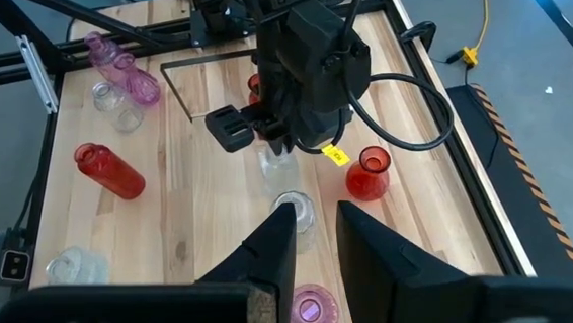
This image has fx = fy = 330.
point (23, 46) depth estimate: 63.2 cm
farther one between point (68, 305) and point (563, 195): point (563, 195)
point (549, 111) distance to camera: 155.7 cm
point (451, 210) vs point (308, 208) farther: point (451, 210)
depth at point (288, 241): 7.7 cm
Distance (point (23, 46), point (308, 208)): 66.2 cm
